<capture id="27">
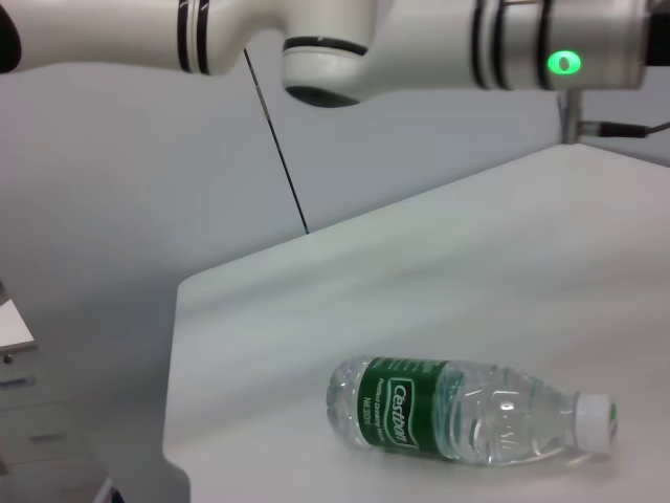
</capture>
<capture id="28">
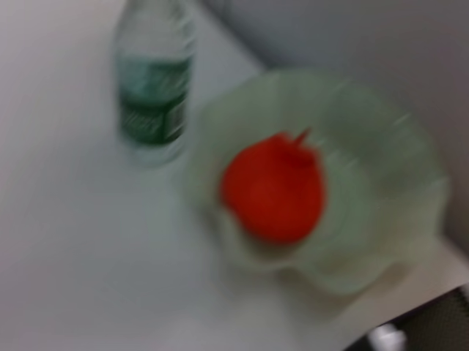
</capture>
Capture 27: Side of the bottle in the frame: right.
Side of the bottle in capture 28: left.
